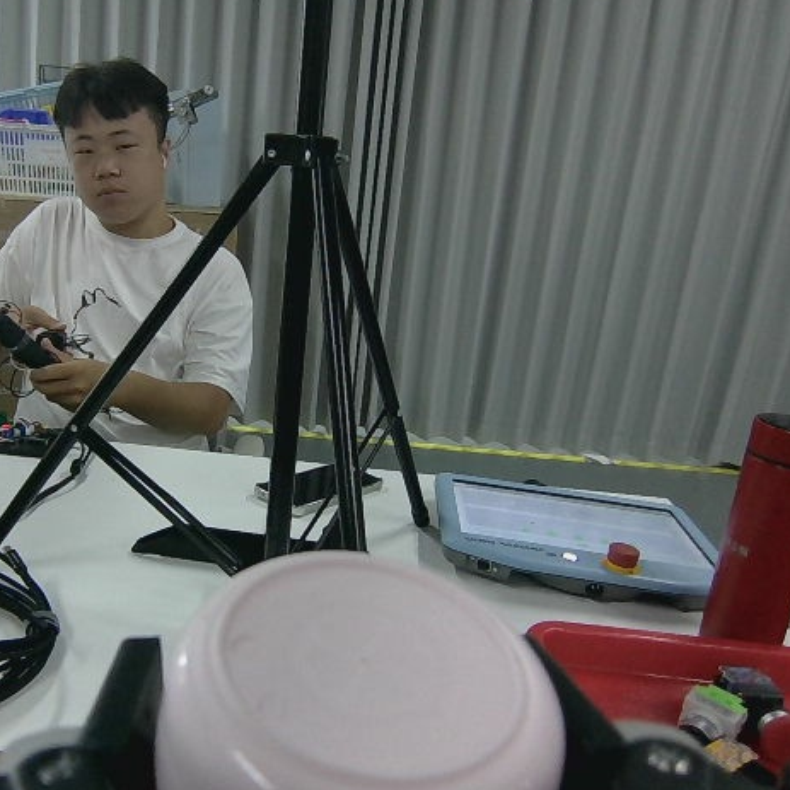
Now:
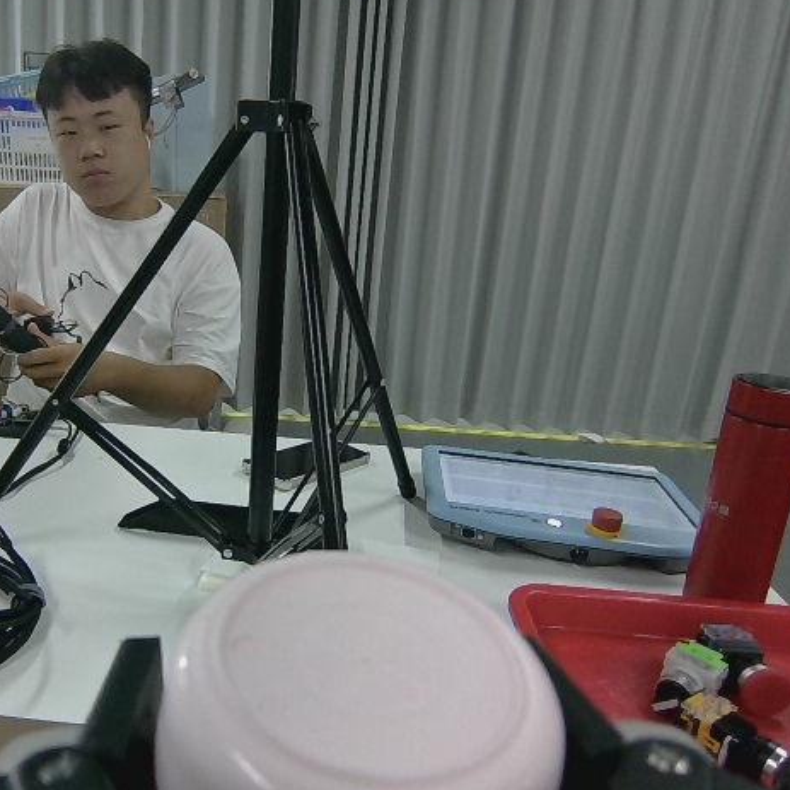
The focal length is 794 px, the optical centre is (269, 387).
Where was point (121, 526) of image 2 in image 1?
[135, 551]
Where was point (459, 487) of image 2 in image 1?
[474, 517]
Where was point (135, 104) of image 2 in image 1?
[152, 124]
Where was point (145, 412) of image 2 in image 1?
[155, 429]
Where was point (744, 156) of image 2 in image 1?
[755, 180]
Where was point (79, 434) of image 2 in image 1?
[91, 455]
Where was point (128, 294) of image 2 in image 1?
[154, 318]
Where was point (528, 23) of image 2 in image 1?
[541, 44]
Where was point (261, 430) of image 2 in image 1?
[280, 461]
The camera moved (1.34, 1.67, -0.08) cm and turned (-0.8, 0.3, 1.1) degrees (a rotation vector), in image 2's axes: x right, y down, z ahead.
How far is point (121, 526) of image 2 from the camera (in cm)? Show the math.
Same point in image 1: (135, 551)
Lens distortion: small
With the camera's turn undone = (135, 551) rotated by (0.8, -0.3, -1.1) degrees = (134, 542)
Disparity in y = 542 − 526 = 16 px
Pixels from centre = 542 − 387 = 155 px
Depth = (focal length × move down − pixels from centre × move ahead) / disparity = (794 × 1.67 − 155 × (-0.08)) / 16 = (1325.98 − (-12.4)) / 16 = 1338.38 / 16 = 83.6 cm
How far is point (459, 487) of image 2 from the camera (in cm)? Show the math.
Same point in image 1: (474, 517)
Lens distortion: small
With the camera's turn undone = (474, 517) rotated by (0.8, -0.3, -1.1) degrees = (471, 502)
Disparity in y = 502 − 487 = 15 px
Pixels from centre = 502 − 387 = 115 px
Depth = (focal length × move down − pixels from centre × move ahead) / disparity = (794 × 1.67 − 115 × (-0.08)) / 15 = (1325.98 − (-9.2)) / 15 = 1335.18 / 15 = 89.0 cm
